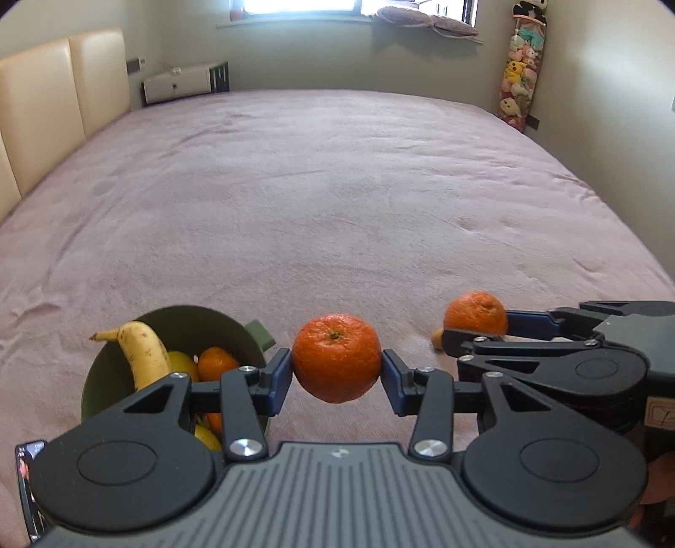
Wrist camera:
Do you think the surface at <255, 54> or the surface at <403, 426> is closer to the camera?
I'd say the surface at <403, 426>.

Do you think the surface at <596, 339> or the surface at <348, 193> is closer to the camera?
I'd say the surface at <596, 339>.

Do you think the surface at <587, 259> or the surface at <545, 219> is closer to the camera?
I'd say the surface at <587, 259>.

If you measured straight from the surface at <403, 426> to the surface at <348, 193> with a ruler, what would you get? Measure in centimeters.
~44.5 centimetres

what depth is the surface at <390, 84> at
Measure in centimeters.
Roughly 192.7 centimetres.

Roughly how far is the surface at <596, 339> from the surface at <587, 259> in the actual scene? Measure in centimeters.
Just about 56.0 centimetres.

